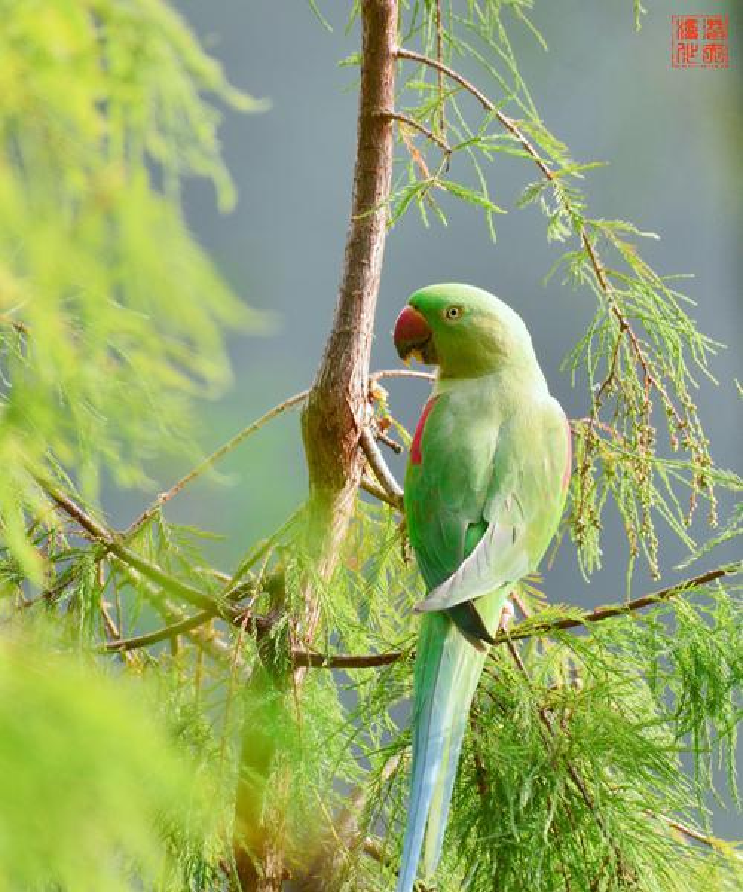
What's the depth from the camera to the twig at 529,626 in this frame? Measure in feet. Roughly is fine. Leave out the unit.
4

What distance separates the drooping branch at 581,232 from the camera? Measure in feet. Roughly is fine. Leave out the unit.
4

